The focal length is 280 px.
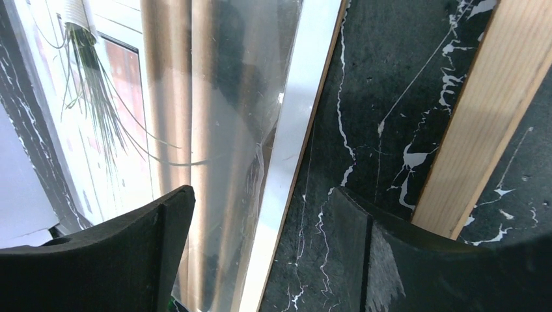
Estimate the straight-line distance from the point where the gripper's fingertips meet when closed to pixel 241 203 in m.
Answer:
0.051

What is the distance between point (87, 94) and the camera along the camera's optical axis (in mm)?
253

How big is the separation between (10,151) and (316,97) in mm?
599

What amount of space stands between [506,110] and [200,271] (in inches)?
10.62

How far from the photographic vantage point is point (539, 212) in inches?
4.16

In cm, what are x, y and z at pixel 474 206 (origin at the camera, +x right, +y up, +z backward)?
(8.3, -2.0, -11.7)

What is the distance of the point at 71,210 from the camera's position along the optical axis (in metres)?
0.460

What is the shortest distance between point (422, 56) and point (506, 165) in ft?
0.170

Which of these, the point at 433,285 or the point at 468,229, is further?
the point at 468,229

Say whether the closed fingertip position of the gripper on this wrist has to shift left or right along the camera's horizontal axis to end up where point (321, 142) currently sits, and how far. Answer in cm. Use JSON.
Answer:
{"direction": "right", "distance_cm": 3.1}

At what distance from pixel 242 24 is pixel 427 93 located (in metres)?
0.090

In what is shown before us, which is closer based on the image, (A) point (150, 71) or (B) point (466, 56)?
(B) point (466, 56)

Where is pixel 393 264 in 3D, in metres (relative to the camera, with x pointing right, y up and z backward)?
(0.031, -0.028, -0.075)

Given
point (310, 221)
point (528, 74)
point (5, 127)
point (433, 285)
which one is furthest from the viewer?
point (5, 127)

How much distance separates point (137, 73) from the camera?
0.199 meters

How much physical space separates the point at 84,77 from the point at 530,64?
0.293 meters

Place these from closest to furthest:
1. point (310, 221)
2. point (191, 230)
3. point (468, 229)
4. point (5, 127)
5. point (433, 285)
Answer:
1. point (433, 285)
2. point (468, 229)
3. point (310, 221)
4. point (191, 230)
5. point (5, 127)

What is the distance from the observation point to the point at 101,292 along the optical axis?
70mm

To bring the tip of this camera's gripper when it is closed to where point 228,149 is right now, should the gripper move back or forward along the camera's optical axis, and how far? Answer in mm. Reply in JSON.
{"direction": "forward", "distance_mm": 31}

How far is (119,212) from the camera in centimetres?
32.9

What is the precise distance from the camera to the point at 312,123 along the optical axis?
143 millimetres

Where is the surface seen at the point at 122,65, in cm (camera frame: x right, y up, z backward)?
(-11.2, 6.9, -20.5)

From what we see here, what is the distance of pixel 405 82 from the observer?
0.369 feet

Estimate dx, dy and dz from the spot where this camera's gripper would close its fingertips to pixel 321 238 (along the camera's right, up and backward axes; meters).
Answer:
(0.036, -0.032, -0.024)

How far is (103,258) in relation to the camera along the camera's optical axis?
0.232 feet

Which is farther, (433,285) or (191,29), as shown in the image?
(191,29)

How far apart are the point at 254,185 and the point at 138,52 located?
0.119 meters
